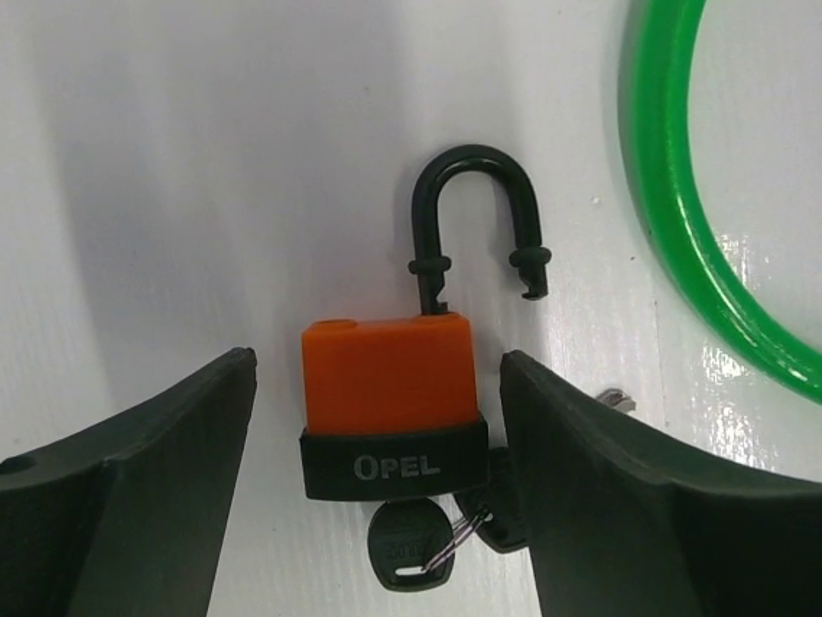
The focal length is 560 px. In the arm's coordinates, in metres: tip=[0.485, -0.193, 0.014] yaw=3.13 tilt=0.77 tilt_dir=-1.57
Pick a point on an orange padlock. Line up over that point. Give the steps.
Orange padlock: at (396, 428)
Going straight down, the gripper lands at: (375, 361)
Gap right in the image ~ 0.005 m
Gap up in the image ~ -0.012 m
Image right, in the arm's axes = (cos(yaw), sin(yaw)) = (cos(3.13), sin(3.13)) = (-1.000, 0.012)
Image up, in the arm's axes = (-sin(yaw), cos(yaw)) = (-0.012, -1.000)
Move = gap right * image right + gap up * image up = 0.005 * (-1.000, 0.012) + (-0.012) * (-0.012, -1.000) = (-0.005, 0.012) m
Target = tip + move = (0.485, -0.193) + (-0.005, 0.012) = (0.480, -0.181) m
Distance to move = sqrt((-0.005)**2 + 0.012**2) = 0.013 m
Already lined up (within 0.02 m)? 0.013 < 0.02, so yes
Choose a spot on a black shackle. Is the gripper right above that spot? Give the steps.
Black shackle: at (464, 159)
Going straight down, the gripper lands at: (375, 361)
Gap right in the image ~ 0.022 m
Gap up in the image ~ 0.052 m
Image right, in the arm's axes = (cos(yaw), sin(yaw)) = (cos(3.13), sin(3.13)) = (-1.000, 0.012)
Image up, in the arm's axes = (-sin(yaw), cos(yaw)) = (-0.012, -1.000)
Move = gap right * image right + gap up * image up = 0.022 * (-1.000, 0.012) + 0.052 * (-0.012, -1.000) = (-0.023, -0.052) m
Target = tip + move = (0.485, -0.193) + (-0.023, -0.052) = (0.462, -0.245) m
Distance to move = sqrt((-0.023)**2 + (-0.052)**2) = 0.057 m
Lined up (within 0.02 m)? 0.057 >= 0.02, so no
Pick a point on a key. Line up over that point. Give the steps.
Key: at (409, 529)
Going straight down, the gripper lands at: (375, 361)
Gap right in the image ~ 0.009 m
Gap up in the image ~ -0.040 m
Image right, in the arm's axes = (cos(yaw), sin(yaw)) = (cos(3.13), sin(3.13)) = (-1.000, 0.012)
Image up, in the arm's axes = (-sin(yaw), cos(yaw)) = (-0.012, -1.000)
Move = gap right * image right + gap up * image up = 0.009 * (-1.000, 0.012) + (-0.040) * (-0.012, -1.000) = (-0.009, 0.040) m
Target = tip + move = (0.485, -0.193) + (-0.009, 0.040) = (0.476, -0.153) m
Distance to move = sqrt((-0.009)**2 + 0.040**2) = 0.041 m
Already lined up (within 0.02 m)? 0.041 >= 0.02, so no
